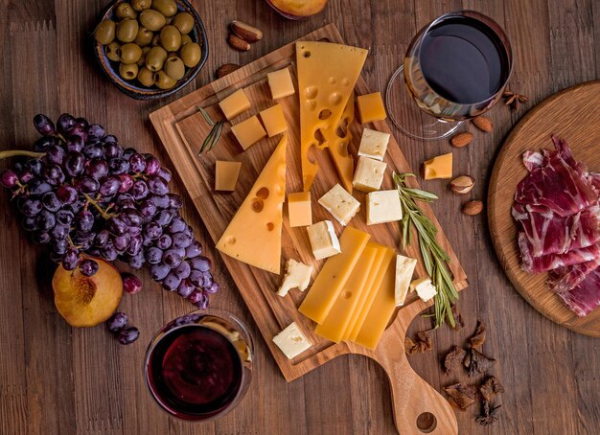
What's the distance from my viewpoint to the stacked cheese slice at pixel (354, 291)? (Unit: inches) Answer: 38.0 inches.
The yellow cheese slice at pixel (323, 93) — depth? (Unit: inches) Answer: 38.3 inches.
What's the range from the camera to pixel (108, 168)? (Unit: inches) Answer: 35.2 inches.
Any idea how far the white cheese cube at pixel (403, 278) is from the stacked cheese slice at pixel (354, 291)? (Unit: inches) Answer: 2.0 inches.
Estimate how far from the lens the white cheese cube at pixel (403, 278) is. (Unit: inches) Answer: 37.9 inches.
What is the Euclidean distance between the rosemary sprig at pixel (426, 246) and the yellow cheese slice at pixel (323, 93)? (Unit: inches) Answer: 7.5 inches.
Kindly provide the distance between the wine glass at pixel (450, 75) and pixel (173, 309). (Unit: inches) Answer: 14.4 inches.
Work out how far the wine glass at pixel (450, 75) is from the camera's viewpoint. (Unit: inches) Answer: 35.3 inches.
